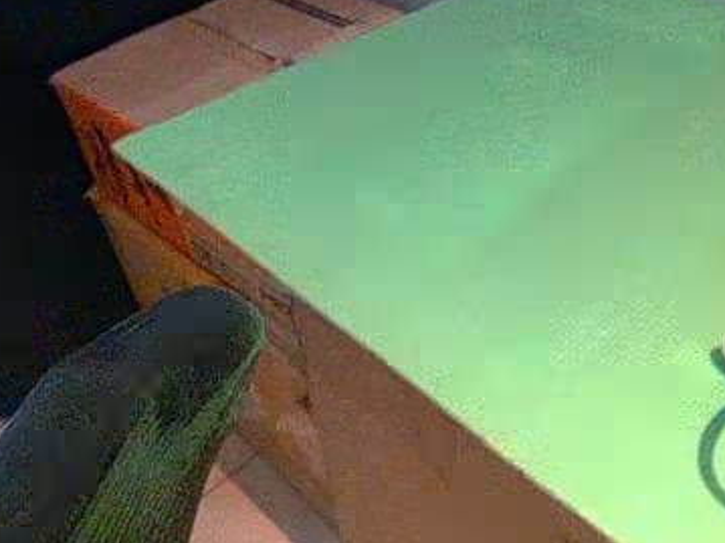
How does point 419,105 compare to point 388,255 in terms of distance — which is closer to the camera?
point 388,255

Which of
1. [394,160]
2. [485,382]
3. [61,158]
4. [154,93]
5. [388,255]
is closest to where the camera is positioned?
[485,382]

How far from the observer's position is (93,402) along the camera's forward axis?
72mm

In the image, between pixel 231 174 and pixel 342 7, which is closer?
pixel 231 174

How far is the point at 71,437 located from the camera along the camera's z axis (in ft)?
0.225

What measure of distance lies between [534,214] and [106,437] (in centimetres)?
38.6

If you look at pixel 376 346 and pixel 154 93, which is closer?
pixel 376 346

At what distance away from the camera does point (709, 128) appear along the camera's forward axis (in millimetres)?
488

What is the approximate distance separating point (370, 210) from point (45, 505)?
388mm

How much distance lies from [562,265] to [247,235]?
16.4cm

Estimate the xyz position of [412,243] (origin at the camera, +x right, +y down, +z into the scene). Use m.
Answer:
(0.026, -0.014, 0.425)

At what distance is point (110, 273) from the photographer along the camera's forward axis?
97.3 centimetres

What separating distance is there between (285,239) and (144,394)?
0.362m

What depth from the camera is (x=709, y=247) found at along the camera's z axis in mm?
406

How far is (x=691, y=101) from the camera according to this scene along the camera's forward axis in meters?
0.510

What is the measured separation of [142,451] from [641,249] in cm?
37.4

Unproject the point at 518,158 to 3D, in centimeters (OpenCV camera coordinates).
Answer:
(9.1, -6.5, 47.4)

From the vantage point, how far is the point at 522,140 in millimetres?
488

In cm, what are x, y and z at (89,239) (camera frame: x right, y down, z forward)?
(-30.1, -3.5, 93.3)

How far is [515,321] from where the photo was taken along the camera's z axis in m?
0.378

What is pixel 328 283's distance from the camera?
407mm

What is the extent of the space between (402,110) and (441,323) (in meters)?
0.188

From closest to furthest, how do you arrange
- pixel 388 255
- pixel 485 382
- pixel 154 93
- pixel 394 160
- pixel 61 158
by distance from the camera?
1. pixel 485 382
2. pixel 388 255
3. pixel 394 160
4. pixel 154 93
5. pixel 61 158
